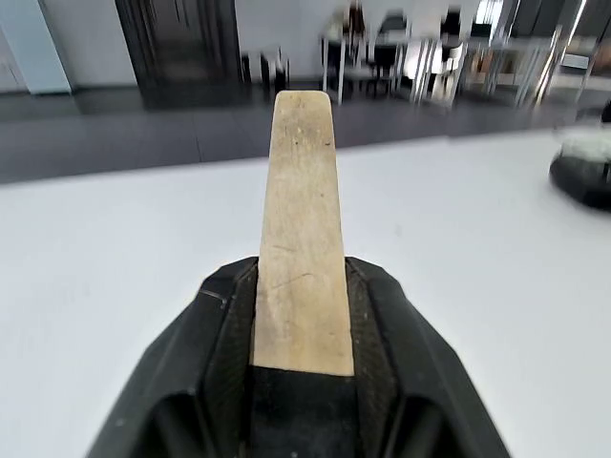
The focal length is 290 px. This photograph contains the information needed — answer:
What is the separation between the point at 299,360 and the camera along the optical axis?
78 millimetres

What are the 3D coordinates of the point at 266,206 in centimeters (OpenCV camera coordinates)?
(-1.4, -1.5, 10.8)

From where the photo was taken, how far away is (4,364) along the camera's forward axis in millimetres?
176

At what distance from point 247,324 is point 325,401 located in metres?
0.028

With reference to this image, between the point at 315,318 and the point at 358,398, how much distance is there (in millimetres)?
23

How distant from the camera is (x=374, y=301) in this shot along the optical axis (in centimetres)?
7.0

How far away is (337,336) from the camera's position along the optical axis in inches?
3.22

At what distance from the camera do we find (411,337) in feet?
0.198

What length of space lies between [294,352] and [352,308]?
0.068ft

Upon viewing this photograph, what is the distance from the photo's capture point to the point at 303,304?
8.6 centimetres

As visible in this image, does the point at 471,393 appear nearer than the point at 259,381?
Yes

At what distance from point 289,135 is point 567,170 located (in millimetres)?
460

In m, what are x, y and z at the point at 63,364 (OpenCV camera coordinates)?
(-0.150, 0.074, 0.179)

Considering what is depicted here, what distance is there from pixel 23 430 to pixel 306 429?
0.176m

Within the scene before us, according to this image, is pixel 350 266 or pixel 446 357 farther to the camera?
pixel 350 266

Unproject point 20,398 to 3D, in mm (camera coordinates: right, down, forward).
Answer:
(-161, 87, 160)

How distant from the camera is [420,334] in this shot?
0.061 m

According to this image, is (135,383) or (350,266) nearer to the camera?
(135,383)

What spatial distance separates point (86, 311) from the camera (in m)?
0.216

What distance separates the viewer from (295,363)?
0.077m

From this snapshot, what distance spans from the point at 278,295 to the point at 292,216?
0.031 metres
